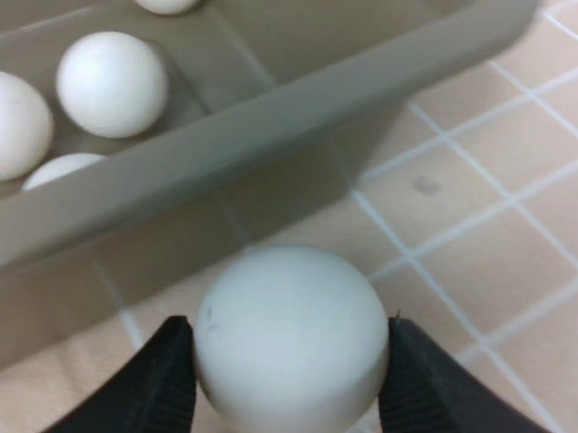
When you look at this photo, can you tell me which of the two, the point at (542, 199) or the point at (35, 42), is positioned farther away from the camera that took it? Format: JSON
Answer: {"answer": "point at (35, 42)"}
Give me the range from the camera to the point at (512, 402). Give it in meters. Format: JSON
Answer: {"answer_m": 0.171}
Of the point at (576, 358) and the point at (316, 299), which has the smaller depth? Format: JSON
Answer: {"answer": "point at (316, 299)"}
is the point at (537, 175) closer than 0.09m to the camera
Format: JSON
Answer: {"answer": false}
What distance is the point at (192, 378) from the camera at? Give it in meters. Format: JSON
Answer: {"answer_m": 0.110}
